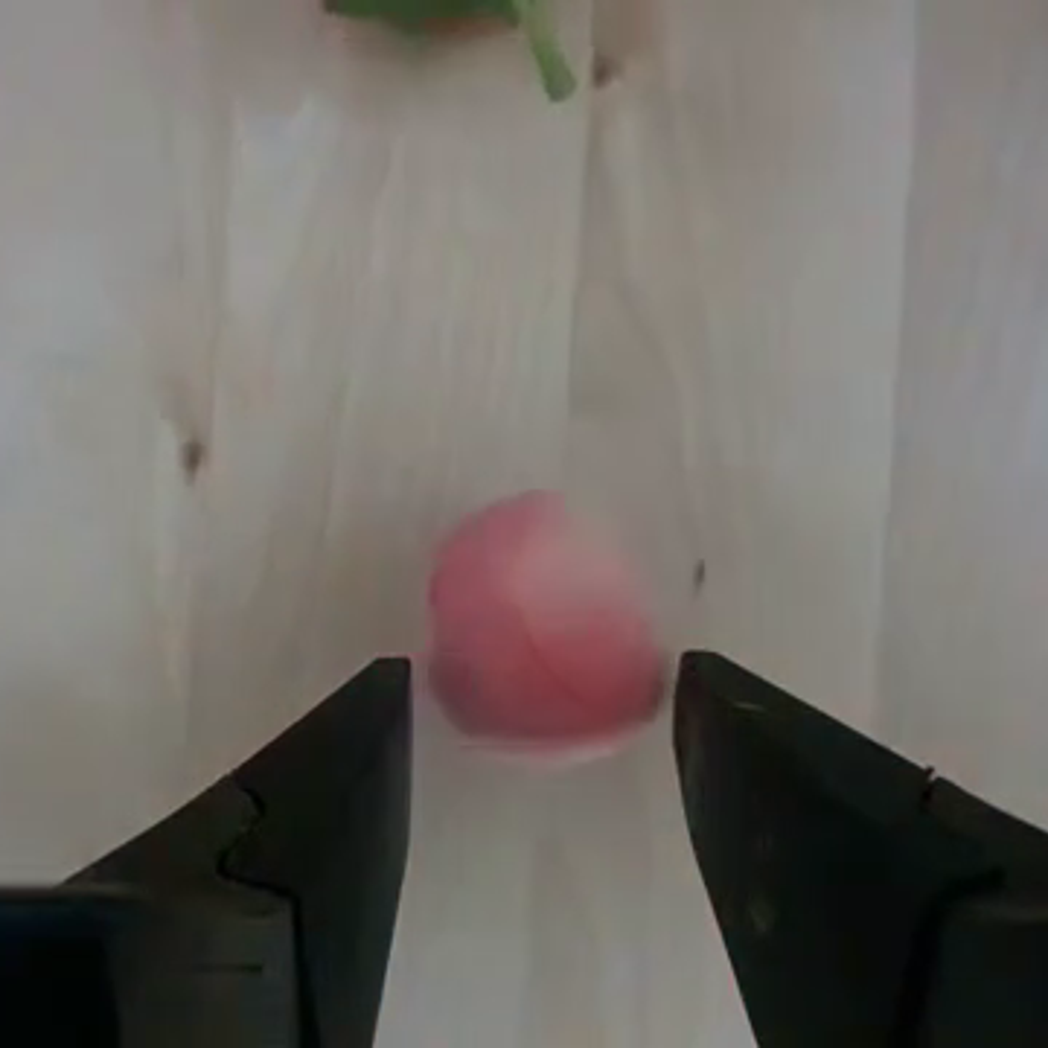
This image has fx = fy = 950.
Question: i need the depth for the small pink ball near 545,618
Answer: 0.111 meters.

Question: Grasp planning: width of the small pink ball near 545,618?
Answer: 0.027 meters.

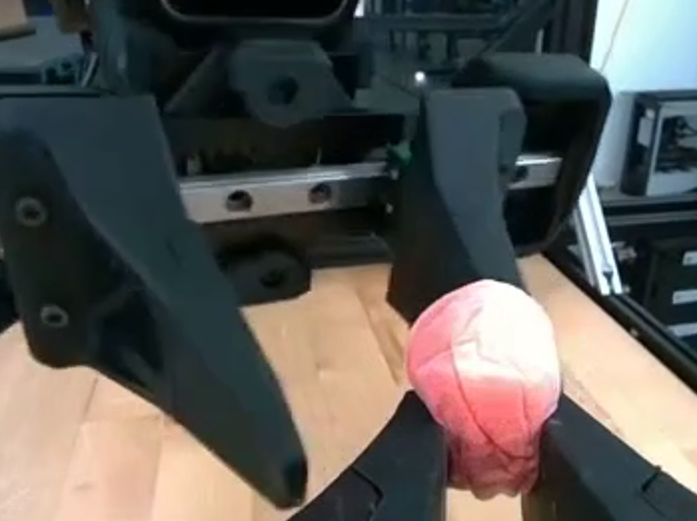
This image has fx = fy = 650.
Question: i need the depth for the small pink fruit near 484,380
Answer: 0.091 meters.

Question: Grasp planning: width of the small pink fruit near 484,380?
Answer: 0.020 meters.

